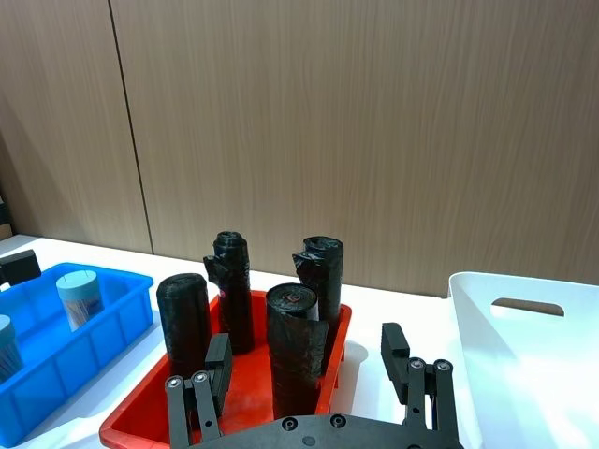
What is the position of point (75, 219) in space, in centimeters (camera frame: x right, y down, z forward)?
(-48.7, -1.2, 80.2)

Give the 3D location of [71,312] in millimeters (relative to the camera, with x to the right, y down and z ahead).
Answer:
(-309, 120, 499)

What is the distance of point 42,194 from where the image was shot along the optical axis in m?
0.81

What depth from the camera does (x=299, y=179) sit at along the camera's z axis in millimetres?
612

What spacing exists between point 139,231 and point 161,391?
463mm

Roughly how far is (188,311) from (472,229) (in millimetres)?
431

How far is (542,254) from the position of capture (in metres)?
0.54

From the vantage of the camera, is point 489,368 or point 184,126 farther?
point 184,126

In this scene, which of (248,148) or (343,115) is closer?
(343,115)

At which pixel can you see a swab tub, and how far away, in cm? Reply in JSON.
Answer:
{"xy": [78, 296], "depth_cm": 49.2}

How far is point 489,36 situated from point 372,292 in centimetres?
40.9

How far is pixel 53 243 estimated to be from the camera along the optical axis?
825mm

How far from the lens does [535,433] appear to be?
37.1 cm

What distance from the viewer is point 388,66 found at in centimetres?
51.1

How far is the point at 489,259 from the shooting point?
0.56 m

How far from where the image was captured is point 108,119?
685 millimetres

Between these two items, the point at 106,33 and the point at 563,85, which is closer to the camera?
the point at 563,85

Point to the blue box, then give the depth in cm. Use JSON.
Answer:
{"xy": [103, 323], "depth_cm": 45.1}

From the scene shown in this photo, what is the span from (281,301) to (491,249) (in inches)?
15.60
